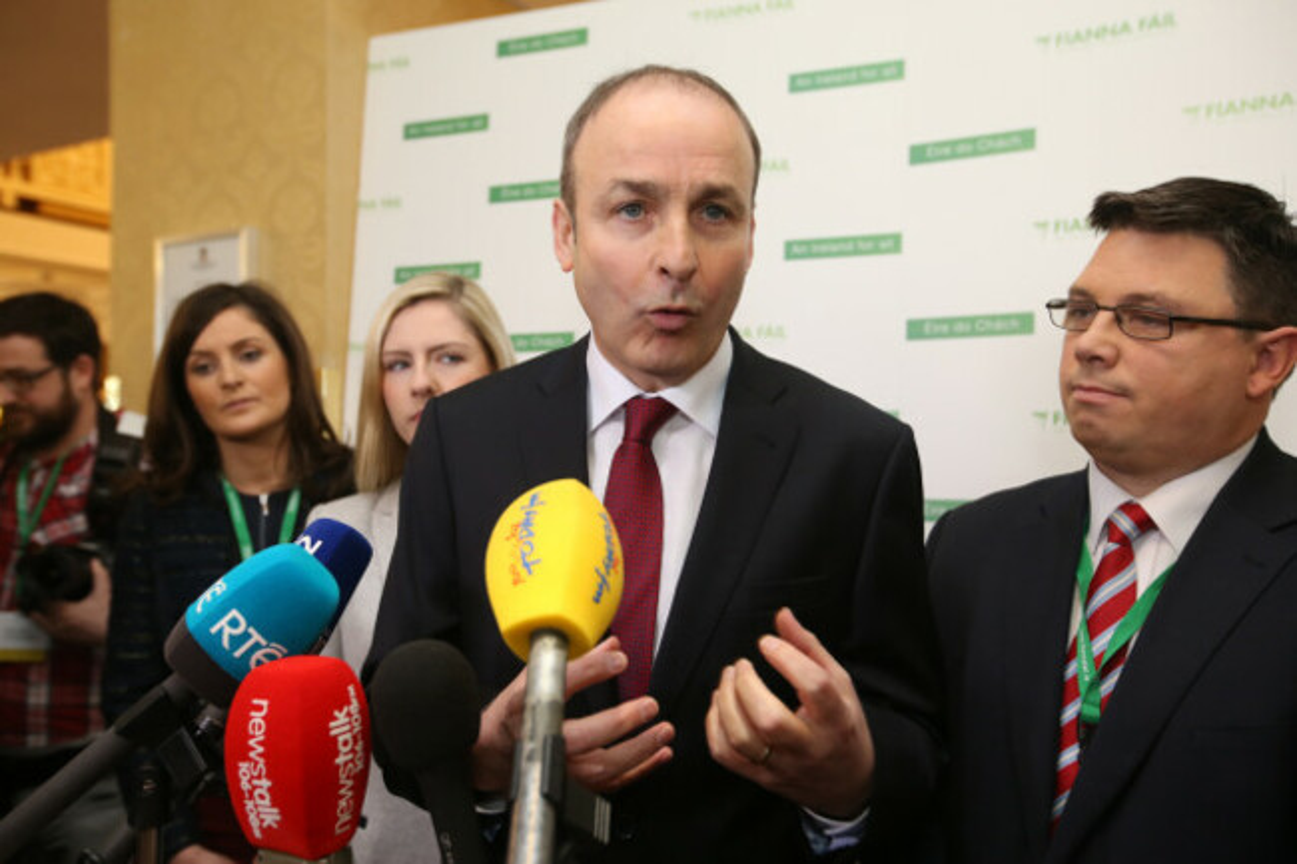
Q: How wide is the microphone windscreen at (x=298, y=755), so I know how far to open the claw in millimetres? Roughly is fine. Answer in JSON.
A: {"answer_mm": 76}
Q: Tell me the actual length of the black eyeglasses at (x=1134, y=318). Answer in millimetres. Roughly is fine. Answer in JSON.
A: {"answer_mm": 181}
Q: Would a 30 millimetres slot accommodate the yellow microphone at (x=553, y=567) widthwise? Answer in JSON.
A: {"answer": false}
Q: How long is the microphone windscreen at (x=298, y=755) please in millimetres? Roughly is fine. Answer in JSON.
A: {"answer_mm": 107}
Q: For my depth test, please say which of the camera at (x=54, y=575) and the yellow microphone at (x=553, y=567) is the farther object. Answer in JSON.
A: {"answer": "camera"}
